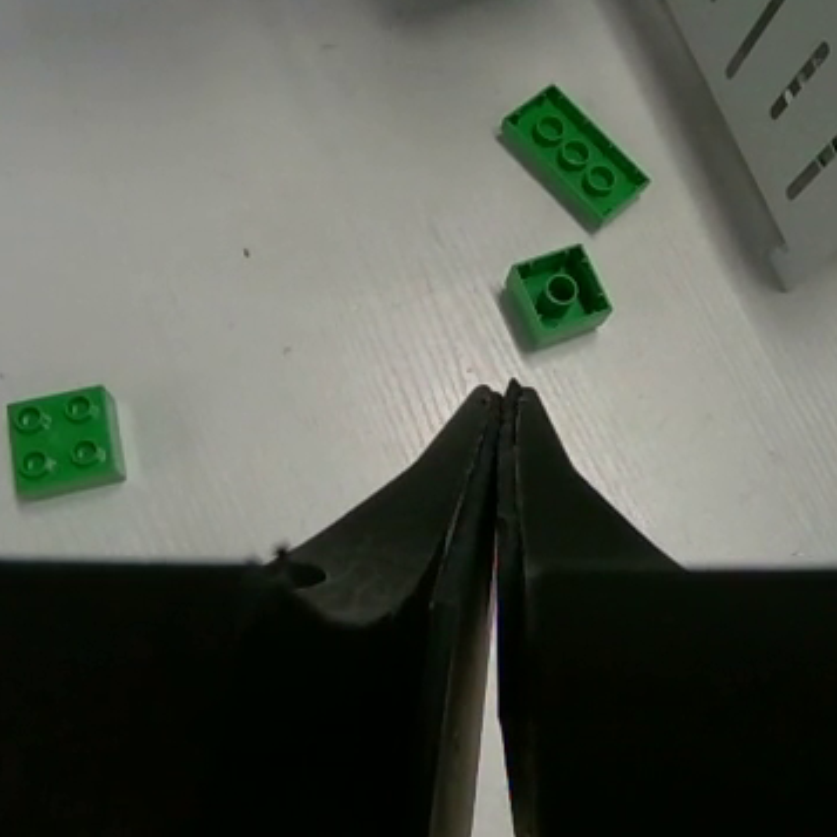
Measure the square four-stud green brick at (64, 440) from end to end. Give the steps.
Physical span ≈ 3.4 cm
Endpoints: (55, 395), (75, 491)
Apparent span = sqrt((75 - 55)^2 + (491 - 395)^2) = 98 px
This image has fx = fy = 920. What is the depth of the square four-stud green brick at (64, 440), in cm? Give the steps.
Depth = focal length * physical span / apparent span = 920 * 3.4 / 98 = 31.9 cm
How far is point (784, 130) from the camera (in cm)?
37.9
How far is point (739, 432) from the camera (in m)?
0.385
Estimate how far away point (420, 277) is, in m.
0.382
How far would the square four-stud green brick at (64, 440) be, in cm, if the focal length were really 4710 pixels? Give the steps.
Depth = focal length * physical span / apparent span = 4710 * 3.4 / 98 = 163.4 cm
